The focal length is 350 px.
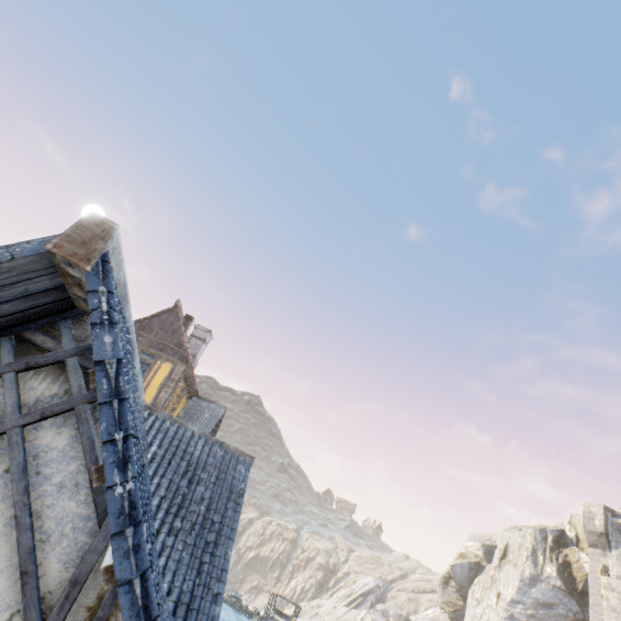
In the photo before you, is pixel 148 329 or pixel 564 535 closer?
pixel 148 329

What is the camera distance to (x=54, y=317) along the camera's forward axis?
237 cm

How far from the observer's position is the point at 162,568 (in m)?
5.94

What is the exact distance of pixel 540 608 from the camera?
90.4 feet

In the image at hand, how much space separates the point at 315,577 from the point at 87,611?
224 ft

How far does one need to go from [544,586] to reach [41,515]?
38.5 metres

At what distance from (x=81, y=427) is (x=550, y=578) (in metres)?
38.5

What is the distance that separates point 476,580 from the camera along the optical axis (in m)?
35.4

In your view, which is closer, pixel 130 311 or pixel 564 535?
pixel 130 311

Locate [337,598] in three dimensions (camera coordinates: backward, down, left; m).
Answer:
(-48.14, 39.31, -3.46)

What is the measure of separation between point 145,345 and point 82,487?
58.7 feet

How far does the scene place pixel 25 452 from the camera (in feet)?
6.82

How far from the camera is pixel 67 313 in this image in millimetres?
2412

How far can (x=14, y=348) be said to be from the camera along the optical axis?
2243mm

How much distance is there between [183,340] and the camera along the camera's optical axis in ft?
61.5

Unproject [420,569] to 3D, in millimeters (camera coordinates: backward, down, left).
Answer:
(-73631, 53578, -22406)

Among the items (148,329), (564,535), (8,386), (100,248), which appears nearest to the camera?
(100,248)

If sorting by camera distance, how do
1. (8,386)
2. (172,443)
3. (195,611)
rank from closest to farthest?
(8,386)
(195,611)
(172,443)

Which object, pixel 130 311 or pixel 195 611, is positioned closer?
pixel 130 311

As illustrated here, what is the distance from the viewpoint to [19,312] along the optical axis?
2.12m

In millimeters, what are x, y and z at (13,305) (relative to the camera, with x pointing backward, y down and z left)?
(-2030, -27, 1793)

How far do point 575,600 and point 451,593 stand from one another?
15.6 m

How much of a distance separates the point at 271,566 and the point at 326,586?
9325 millimetres
